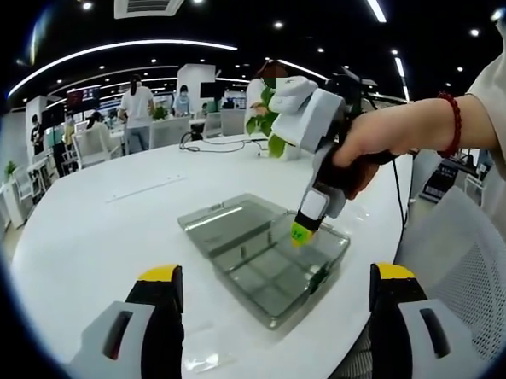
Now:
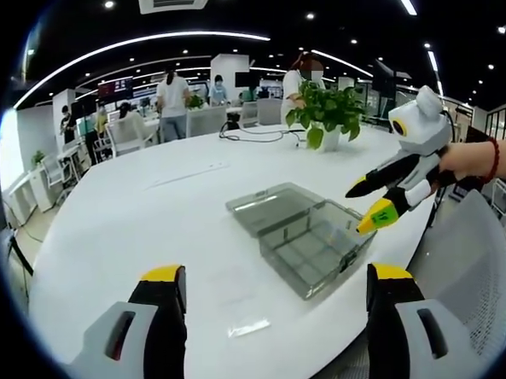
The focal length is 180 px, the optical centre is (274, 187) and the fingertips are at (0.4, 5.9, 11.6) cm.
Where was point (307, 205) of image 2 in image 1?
[267, 218]
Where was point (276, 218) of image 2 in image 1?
[232, 234]
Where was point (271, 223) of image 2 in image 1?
[227, 240]
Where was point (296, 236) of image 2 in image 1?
[256, 254]
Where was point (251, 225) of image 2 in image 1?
[204, 244]
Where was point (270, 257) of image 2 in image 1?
[226, 281]
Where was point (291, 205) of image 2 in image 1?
[250, 218]
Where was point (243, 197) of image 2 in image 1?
[197, 211]
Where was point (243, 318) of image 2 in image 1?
[203, 352]
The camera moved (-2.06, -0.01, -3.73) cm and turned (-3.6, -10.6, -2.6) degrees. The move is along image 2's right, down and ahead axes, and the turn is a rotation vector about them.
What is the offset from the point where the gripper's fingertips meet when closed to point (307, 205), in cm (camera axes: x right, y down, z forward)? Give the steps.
Same point in image 1: (267, 218)
Lens distortion: small
With the camera's turn undone = (267, 218) rotated by (3.6, 10.6, 2.6) degrees = (299, 207)
Shift in x = 299 - 307 = -8 px, too small to triangulate
Depth by eye ≈ 34.7 cm
Right of the camera ≈ 6.5 cm
Down from the camera ≈ 3.4 cm
From the fingertips = (right, down, depth) - fingertips = (6.5, 3.4, 34.7) - (0.4, 5.9, 11.6) = (6.1, -2.5, 23.1) cm
If I closed now, would that point be between the fingertips? no
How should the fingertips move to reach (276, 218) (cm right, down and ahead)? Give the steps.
Same point in image 1: (232, 234)
Lens distortion: too large to triangulate
Depth by eye ≈ 31.3 cm
Right of the camera = (x - centre x) · depth / focal length = (276 - 274) · 31.3 / 180 = 0.3 cm
Down from the camera = (y - centre y) · depth / focal length = (218 - 187) · 31.3 / 180 = 5.4 cm
From the fingertips = (right, down, depth) - fingertips = (0.3, 5.4, 31.3) - (0.4, 5.9, 11.6) = (-0.1, -0.5, 19.7) cm
If I closed now, would that point be between the fingertips? no
